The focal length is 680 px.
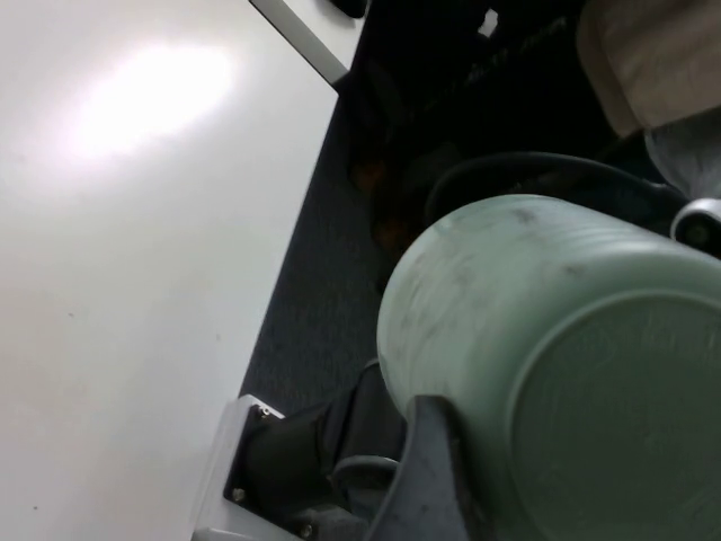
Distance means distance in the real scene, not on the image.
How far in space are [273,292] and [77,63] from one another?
281 millimetres

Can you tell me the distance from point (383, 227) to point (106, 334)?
72.55 inches

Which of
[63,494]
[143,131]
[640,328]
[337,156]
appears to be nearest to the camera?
[640,328]

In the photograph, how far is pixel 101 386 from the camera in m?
0.51

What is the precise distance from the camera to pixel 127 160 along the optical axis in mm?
622

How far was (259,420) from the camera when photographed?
1.851 feet

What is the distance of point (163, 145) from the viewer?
66.6cm

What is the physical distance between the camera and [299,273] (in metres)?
2.01

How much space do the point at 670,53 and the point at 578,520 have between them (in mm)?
1366

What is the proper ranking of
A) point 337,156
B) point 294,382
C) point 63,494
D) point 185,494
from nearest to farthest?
point 63,494, point 185,494, point 294,382, point 337,156

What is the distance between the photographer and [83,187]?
1.881ft

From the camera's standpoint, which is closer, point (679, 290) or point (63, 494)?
point (679, 290)

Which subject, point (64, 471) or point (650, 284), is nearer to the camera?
point (650, 284)

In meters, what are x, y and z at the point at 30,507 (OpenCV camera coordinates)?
(-0.207, 0.146, 0.437)

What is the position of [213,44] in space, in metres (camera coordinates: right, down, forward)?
(-0.167, -0.275, 0.800)

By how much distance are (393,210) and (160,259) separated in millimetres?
1732

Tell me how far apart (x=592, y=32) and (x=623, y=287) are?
1535mm

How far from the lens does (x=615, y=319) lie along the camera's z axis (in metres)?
0.11

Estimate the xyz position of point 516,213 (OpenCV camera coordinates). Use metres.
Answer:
(0.034, -0.014, 0.144)

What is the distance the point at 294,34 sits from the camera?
0.97 m

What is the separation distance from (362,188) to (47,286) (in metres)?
1.90

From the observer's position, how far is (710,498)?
11.3 centimetres
